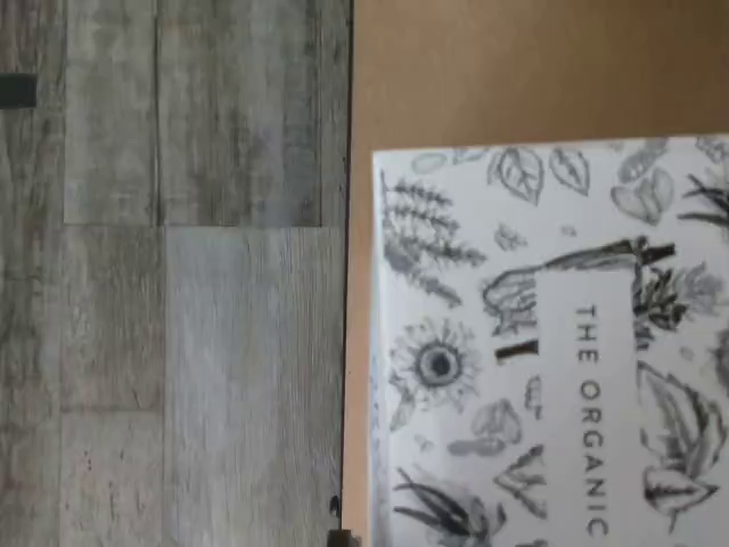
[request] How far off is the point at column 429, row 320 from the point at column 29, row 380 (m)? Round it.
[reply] It's about 0.32 meters.
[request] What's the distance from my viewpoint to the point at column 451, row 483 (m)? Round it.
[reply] Looks like 0.11 meters.
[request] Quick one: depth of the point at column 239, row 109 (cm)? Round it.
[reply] It's roughly 37 centimeters from the lens.
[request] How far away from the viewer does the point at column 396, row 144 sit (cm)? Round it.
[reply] Approximately 29 centimeters.
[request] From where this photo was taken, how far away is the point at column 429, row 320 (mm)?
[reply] That's 108 millimeters.
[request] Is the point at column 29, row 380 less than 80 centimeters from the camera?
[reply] yes
